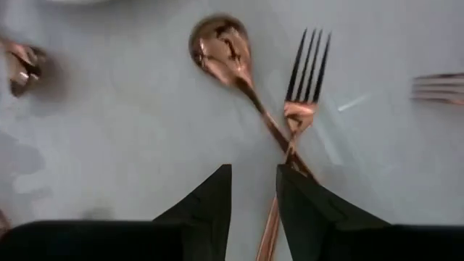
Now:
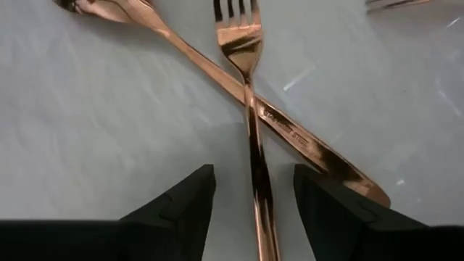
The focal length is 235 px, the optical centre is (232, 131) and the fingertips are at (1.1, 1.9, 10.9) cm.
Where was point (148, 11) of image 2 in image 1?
[247, 80]
